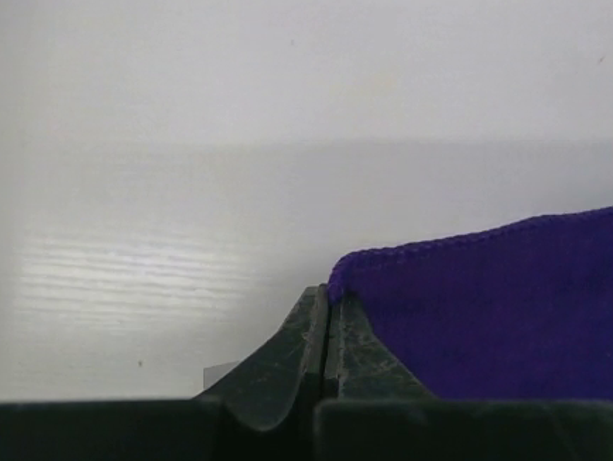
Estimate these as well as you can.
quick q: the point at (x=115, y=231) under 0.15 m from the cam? No.
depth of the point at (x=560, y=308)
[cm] About 22.1 cm.
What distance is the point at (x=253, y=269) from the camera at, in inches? About 11.1 in.
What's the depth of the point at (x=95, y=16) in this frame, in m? About 0.294 m.
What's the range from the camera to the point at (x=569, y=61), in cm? About 30.8 cm.
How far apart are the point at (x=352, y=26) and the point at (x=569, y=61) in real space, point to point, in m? About 0.128 m.
